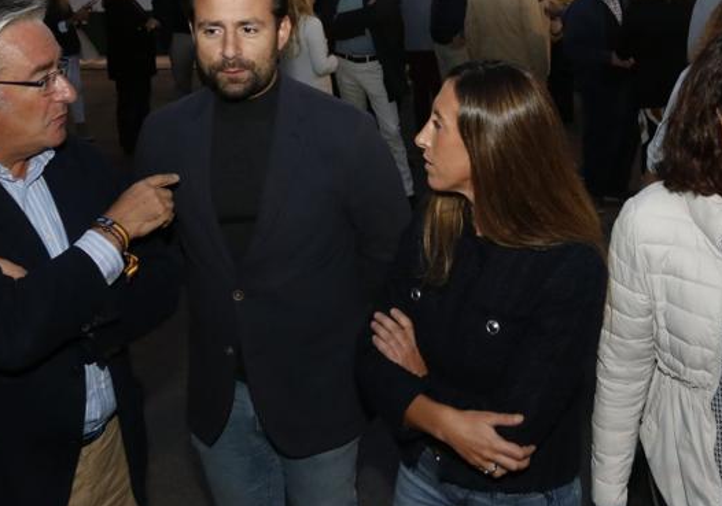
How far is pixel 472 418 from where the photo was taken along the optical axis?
2.06m

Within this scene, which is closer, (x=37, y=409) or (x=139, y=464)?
(x=37, y=409)

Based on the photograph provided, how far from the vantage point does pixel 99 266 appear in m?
2.14

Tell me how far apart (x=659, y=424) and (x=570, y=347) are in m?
0.40

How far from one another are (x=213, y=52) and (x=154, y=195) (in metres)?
0.49

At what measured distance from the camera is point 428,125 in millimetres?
2201

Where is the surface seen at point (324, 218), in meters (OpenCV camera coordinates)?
(-0.09, -0.09, 2.58)

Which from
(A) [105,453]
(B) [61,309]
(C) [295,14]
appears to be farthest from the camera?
(C) [295,14]

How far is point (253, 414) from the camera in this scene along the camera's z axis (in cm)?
274

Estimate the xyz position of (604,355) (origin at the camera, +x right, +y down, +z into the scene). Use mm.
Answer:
(560, 238, 2259)

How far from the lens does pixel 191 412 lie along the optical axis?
2.82 m

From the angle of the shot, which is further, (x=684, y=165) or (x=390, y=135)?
(x=390, y=135)

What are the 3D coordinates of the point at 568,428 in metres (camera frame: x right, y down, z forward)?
(0.46, 0.39, 2.20)

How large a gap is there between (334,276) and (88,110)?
458 inches

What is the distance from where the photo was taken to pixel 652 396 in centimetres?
232

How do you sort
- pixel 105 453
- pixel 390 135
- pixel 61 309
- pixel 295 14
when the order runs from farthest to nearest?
pixel 390 135 > pixel 295 14 > pixel 105 453 > pixel 61 309

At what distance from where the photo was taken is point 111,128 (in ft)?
39.8

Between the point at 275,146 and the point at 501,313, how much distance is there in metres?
0.81

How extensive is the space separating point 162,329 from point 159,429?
1176mm

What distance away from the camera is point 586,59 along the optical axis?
6.91 metres

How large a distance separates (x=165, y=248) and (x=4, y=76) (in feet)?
2.05

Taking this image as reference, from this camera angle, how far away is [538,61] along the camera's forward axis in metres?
7.30

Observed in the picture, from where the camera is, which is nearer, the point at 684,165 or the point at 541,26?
the point at 684,165
